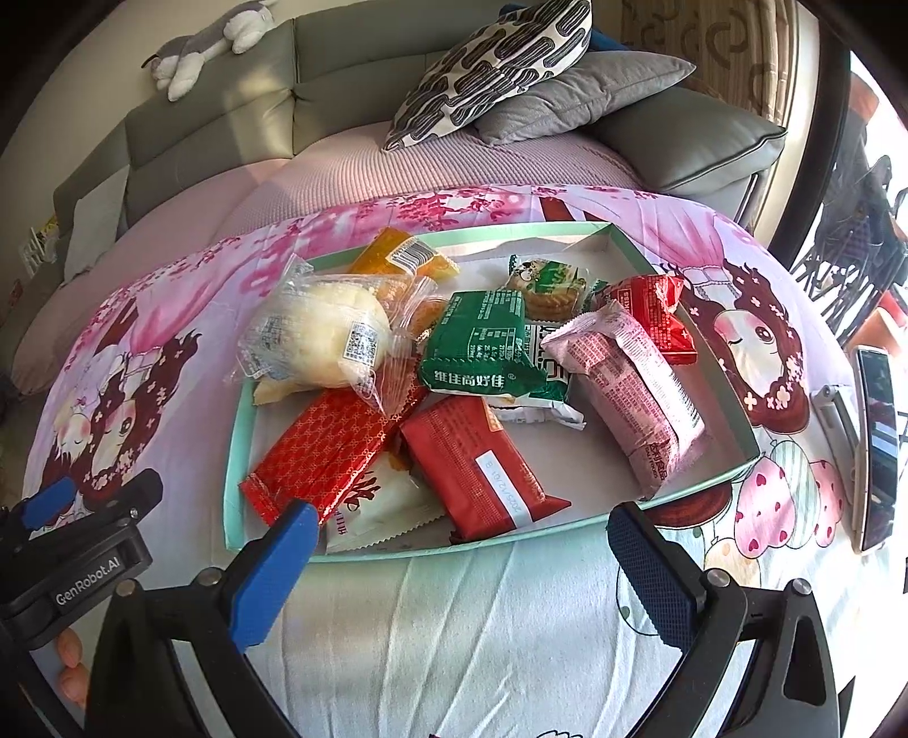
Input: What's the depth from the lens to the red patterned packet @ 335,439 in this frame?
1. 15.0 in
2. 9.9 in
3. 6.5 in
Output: 3. 6.5 in
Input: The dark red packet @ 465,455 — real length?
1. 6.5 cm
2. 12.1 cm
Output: 1. 6.5 cm
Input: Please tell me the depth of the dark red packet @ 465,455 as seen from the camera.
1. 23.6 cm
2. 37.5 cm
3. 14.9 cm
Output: 3. 14.9 cm
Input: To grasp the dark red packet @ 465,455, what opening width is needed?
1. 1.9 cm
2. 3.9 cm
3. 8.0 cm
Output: 2. 3.9 cm
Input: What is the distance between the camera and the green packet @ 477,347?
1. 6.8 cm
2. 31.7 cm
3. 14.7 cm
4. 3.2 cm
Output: 3. 14.7 cm
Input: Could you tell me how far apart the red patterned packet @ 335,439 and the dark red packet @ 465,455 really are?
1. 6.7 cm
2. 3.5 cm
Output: 1. 6.7 cm
